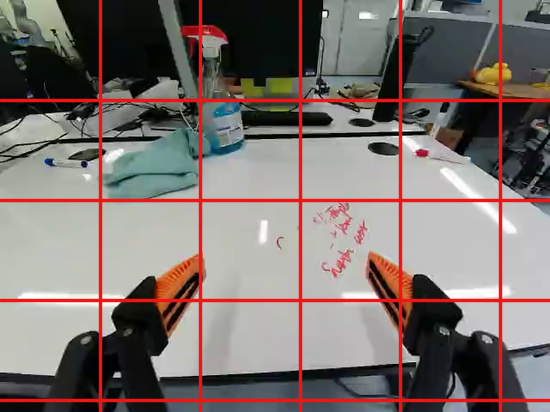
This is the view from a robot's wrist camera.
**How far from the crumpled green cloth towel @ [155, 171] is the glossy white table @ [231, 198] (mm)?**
176 mm

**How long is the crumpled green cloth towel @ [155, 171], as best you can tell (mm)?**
238 mm

